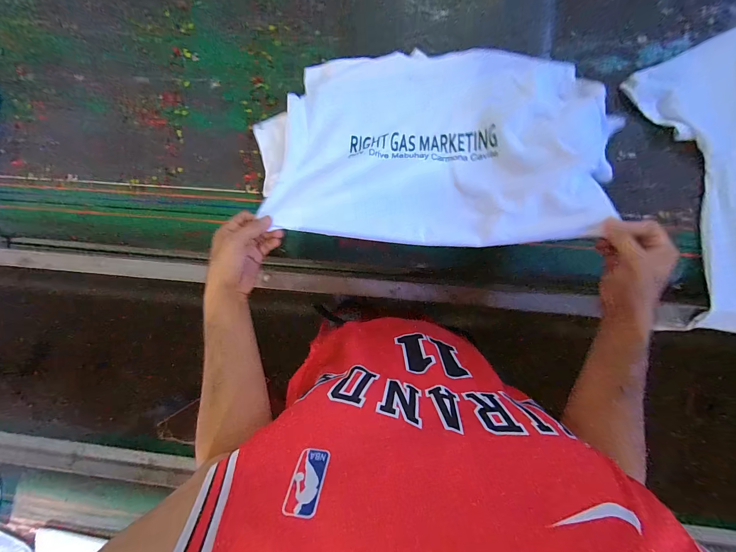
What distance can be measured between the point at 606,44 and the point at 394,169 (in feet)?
1.42

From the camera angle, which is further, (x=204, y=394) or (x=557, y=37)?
(x=557, y=37)

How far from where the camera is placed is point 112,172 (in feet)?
2.12

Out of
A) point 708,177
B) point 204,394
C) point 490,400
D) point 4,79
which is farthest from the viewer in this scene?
point 4,79

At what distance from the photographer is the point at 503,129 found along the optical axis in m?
0.52

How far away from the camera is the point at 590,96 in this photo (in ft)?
1.69

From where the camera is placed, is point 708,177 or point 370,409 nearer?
point 370,409

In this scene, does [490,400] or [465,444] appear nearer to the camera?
[465,444]

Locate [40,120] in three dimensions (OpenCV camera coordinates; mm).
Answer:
(-658, -312, 651)

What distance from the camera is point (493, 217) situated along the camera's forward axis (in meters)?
0.49

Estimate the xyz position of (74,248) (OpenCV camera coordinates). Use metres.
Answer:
(-0.648, -0.060, 0.714)

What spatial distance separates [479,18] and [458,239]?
0.40 metres

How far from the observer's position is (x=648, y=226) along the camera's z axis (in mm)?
414

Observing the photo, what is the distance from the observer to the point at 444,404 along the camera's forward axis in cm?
28.1

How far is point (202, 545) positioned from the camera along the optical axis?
0.564 feet

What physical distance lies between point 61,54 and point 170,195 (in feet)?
1.13

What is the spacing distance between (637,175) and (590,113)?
0.16 metres

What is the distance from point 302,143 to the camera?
1.864 ft

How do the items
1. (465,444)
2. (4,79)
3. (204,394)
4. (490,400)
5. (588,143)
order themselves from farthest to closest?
(4,79) → (588,143) → (204,394) → (490,400) → (465,444)

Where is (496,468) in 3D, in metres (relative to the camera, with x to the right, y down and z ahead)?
(0.087, 0.131, 0.220)

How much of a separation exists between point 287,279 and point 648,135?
68.0cm

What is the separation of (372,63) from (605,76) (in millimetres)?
404

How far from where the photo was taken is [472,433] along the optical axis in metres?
0.25
